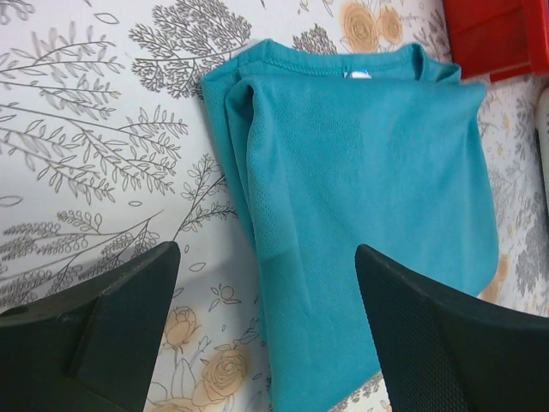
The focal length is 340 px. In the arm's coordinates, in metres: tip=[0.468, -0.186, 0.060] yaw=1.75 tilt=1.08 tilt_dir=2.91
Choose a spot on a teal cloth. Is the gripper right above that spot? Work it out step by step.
Teal cloth: pixel (338, 163)
Spot straight below the gripper: (221, 246)
Offset right in the image ≈ 0.064 m
Offset up in the image ≈ 0.048 m
Image right, in the arm's axes = (cos(yaw), sin(yaw)) = (cos(1.75), sin(1.75)) = (-0.178, 0.984)
Image up, in the arm's axes = (-sin(yaw), cos(yaw)) = (-0.984, -0.178)
Move = offset right × image right + offset up × image up = 0.064 × (-0.178, 0.984) + 0.048 × (-0.984, -0.178) = (-0.059, 0.054) m
Target = tip + move = (0.468, -0.186) + (-0.059, 0.054) = (0.409, -0.132) m
Distance to move = √((-0.059)² + 0.054²) = 0.080 m
Lined up (within 0.02 m)? 0.080 ≥ 0.02, so no
